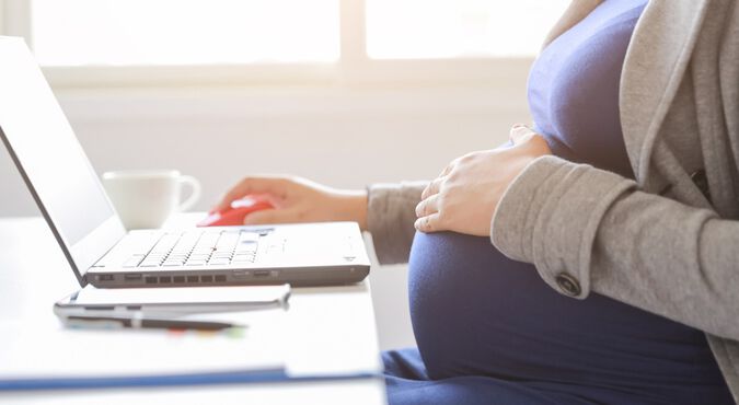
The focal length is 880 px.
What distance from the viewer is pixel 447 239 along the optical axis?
85 centimetres

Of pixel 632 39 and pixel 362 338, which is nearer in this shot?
pixel 362 338

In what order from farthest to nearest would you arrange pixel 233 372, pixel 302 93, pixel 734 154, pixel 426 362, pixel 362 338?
pixel 302 93
pixel 426 362
pixel 734 154
pixel 362 338
pixel 233 372

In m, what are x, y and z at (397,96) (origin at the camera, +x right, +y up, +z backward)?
(0.06, 0.20, -1.69)

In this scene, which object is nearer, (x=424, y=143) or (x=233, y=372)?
(x=233, y=372)

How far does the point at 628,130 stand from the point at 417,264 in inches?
10.2

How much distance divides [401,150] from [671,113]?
100cm

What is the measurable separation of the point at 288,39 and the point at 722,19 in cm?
117

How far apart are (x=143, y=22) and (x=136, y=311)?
1220 mm

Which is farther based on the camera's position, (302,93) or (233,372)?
(302,93)

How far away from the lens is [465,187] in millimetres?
846

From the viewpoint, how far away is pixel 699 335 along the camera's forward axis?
728mm

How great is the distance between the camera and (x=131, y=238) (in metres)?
1.00

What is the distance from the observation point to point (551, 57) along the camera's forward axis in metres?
0.93

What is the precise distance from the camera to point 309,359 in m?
0.54

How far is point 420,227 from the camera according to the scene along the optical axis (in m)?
0.90

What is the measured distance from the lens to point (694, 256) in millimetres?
643

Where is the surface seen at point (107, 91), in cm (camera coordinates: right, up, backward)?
(-51, 22, -171)

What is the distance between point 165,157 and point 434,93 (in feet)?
1.75

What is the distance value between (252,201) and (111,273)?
41 centimetres

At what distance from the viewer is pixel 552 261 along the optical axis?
27.7 inches

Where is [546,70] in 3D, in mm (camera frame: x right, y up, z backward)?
(186, 139, -919)

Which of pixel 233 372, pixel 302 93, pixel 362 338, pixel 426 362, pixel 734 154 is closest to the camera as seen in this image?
pixel 233 372
